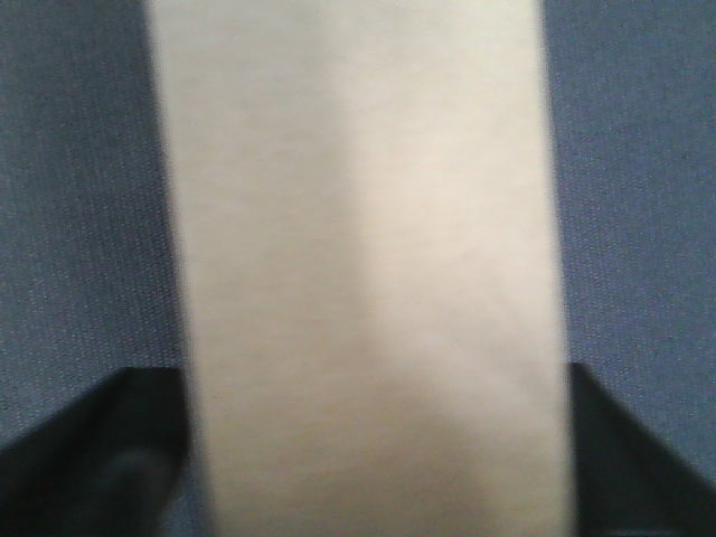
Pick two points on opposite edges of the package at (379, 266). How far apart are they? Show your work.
Real size ~ 5.2 cm
Endpoints: (182, 281), (557, 254)
Apparent size = sqrt((557 - 182)**2 + (281 - 254)**2) = 376 px
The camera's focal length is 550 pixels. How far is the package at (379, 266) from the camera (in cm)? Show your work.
Depth = focal length * real size / apparent size = 550 * 5.2 / 376 = 7.6 cm
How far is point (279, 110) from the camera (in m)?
0.07
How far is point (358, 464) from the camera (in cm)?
7.4
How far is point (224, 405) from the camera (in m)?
0.07
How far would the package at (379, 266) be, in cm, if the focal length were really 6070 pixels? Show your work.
Depth = focal length * real size / apparent size = 6070 * 5.2 / 376 = 83.9 cm
